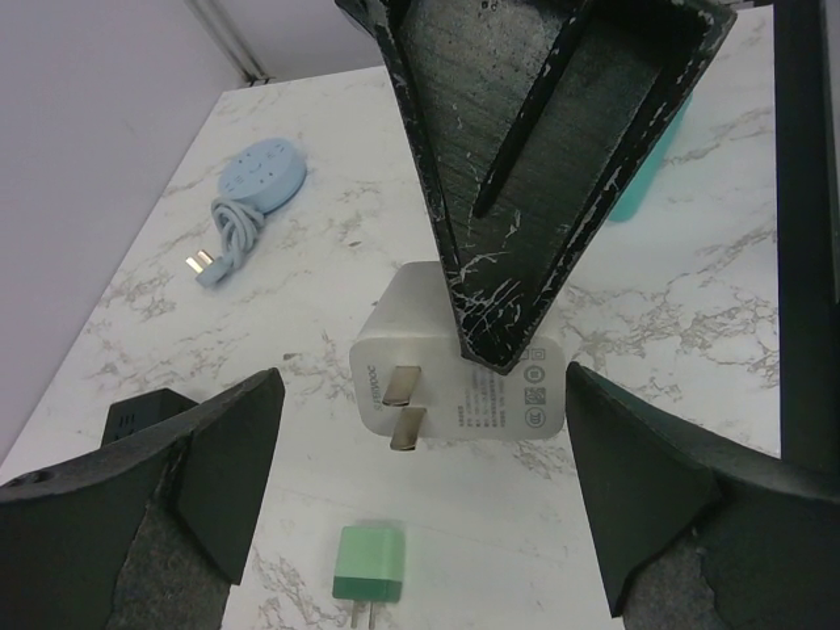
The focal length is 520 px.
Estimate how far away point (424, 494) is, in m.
0.37
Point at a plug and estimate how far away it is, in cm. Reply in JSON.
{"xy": [418, 390], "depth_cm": 12.9}
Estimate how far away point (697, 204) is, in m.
0.40
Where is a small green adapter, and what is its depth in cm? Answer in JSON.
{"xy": [372, 551], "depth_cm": 33.6}
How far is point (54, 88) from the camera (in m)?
0.57
